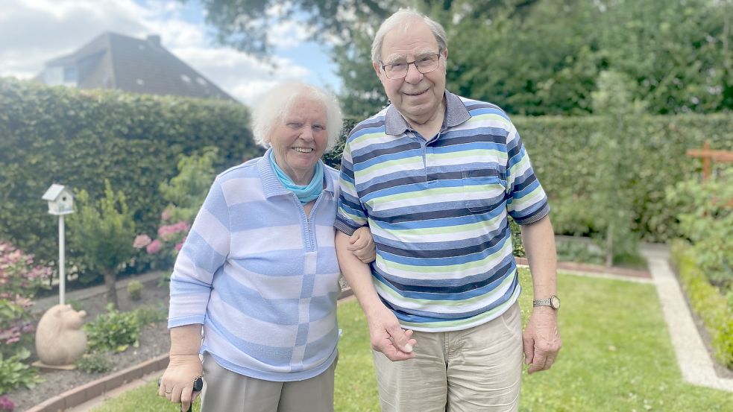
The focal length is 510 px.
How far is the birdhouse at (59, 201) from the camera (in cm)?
418.8
